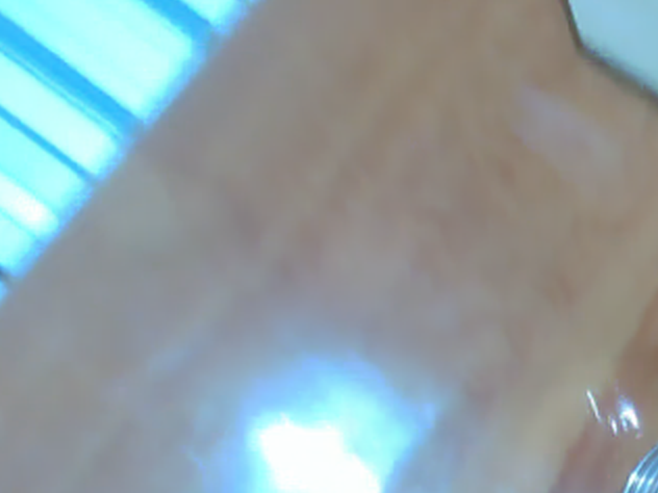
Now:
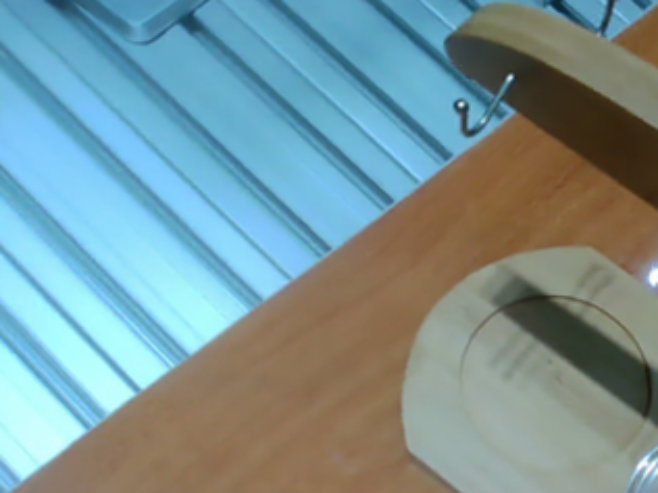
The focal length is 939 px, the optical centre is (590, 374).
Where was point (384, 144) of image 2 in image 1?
out of view
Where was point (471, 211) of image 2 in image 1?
out of view
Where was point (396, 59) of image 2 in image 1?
out of view
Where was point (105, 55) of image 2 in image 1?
out of view
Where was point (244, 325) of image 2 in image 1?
out of view
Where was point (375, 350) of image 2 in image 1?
out of view
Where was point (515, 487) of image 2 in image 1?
out of view
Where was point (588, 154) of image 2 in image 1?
out of view
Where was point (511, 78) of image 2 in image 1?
out of view
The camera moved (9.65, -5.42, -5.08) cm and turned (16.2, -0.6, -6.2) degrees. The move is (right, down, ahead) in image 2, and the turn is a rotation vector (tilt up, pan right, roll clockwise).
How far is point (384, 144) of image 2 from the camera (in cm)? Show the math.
Match in image 1: out of view, so can't triangulate
Depth by eye ≈ 52.6 cm
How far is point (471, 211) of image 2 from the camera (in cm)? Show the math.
Match in image 1: out of view, so can't triangulate
Depth by eye ≈ 51.6 cm
